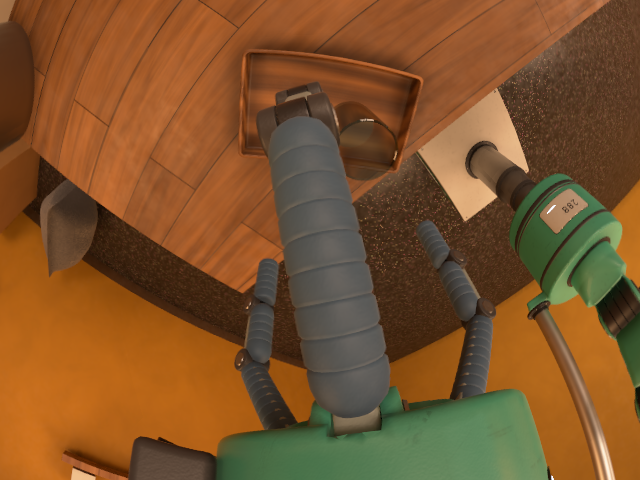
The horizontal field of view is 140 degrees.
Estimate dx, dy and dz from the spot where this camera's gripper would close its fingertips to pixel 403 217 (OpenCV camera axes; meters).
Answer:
(0.524, -0.122, 1.441)

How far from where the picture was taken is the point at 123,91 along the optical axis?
331 mm

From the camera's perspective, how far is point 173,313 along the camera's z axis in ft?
6.729

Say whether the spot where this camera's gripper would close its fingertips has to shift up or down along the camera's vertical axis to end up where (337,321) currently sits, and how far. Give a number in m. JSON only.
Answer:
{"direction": "down", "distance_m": 0.035}

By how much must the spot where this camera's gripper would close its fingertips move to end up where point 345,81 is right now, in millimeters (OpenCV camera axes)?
(31, -234, 194)

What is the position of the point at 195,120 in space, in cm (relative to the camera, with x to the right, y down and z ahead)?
(-22.0, -21.1, 39.4)

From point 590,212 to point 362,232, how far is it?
1.328 meters

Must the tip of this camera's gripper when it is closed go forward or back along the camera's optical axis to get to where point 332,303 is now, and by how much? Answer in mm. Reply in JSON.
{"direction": "back", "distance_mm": 133}

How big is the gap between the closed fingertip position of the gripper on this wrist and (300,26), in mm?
338

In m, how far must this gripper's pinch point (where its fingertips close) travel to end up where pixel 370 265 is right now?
1.754

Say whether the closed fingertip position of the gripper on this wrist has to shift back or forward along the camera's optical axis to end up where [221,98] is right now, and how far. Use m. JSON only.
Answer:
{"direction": "forward", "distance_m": 0.201}

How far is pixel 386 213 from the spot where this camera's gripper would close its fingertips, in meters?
1.478

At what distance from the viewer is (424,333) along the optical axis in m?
2.665

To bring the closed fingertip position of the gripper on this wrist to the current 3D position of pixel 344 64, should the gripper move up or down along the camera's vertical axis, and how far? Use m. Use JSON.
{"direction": "up", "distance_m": 0.256}

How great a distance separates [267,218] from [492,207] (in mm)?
1722

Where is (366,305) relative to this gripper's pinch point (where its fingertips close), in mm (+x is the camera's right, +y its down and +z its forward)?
(-3, 33, -131)

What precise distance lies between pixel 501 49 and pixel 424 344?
317.5 centimetres

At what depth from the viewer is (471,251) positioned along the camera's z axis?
1.863m

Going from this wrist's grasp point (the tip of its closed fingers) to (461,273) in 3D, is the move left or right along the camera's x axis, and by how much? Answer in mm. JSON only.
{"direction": "right", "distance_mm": 75}

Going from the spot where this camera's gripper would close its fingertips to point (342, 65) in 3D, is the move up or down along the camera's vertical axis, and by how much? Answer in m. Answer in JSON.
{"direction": "up", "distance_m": 0.255}
